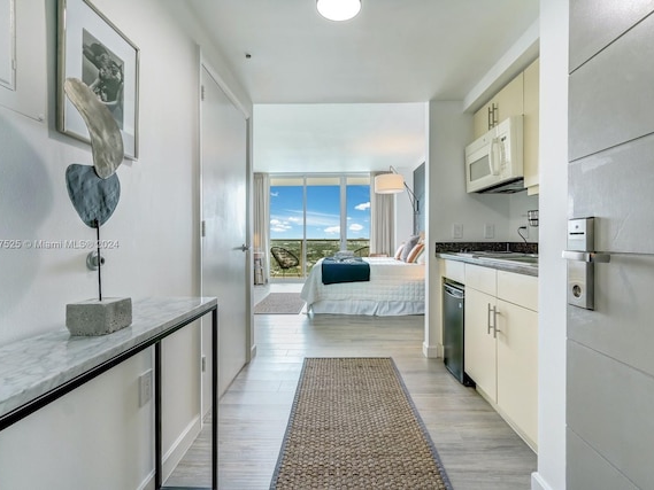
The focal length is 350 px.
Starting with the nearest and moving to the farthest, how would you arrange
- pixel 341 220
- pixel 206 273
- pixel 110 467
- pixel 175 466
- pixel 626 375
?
pixel 626 375 → pixel 110 467 → pixel 175 466 → pixel 206 273 → pixel 341 220

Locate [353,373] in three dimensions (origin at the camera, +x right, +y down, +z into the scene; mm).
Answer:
(206, 987, 2711)

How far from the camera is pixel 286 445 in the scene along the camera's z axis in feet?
5.82

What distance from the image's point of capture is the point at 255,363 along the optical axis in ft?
9.72

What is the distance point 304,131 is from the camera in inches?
198

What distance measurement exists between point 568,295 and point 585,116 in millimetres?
553

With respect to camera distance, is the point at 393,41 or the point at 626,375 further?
the point at 393,41

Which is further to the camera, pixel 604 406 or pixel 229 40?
pixel 229 40

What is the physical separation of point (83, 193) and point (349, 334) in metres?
3.23

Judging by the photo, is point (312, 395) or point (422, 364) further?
point (422, 364)

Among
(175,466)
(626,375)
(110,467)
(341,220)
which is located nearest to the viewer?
(626,375)

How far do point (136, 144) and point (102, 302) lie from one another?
2.36 feet

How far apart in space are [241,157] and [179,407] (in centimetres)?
185

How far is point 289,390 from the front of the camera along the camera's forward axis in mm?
2424

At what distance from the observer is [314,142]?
18.5 feet

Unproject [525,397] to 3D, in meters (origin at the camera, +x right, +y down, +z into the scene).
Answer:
(0.98, 0.75, 1.72)

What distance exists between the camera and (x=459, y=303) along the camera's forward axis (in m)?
2.57

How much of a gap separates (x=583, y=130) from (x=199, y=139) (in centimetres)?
176

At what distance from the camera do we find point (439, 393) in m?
2.36

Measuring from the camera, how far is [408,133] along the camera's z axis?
5119 mm

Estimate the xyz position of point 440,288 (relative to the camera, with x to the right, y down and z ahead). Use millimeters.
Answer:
(991, 379, 3051)

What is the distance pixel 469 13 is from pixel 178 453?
8.65 feet

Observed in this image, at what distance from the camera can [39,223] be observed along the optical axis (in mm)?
939
